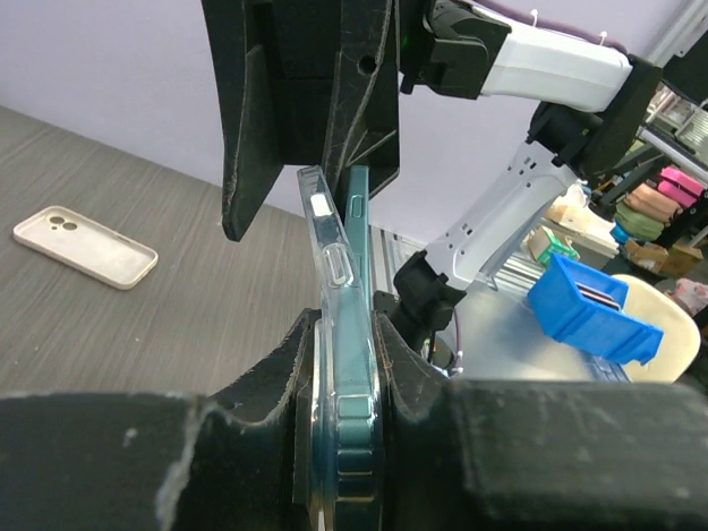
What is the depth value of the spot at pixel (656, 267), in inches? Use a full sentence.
The camera sees the spot at pixel (656, 267) at a depth of 138.2in.
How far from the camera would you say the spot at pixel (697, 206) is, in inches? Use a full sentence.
The range from the camera to the spot at pixel (697, 206) is 158.5in.
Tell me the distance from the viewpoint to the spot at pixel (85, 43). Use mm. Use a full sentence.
Looking through the camera, the spot at pixel (85, 43) is about 686mm away.
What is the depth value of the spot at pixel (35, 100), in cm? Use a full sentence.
Along the camera's viewing axis, the spot at pixel (35, 100) is 73.3cm out.
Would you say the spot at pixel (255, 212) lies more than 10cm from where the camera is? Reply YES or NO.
YES
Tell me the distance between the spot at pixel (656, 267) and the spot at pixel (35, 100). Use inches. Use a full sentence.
From the spot at pixel (656, 267) to the spot at pixel (35, 100) it is 159.7in.
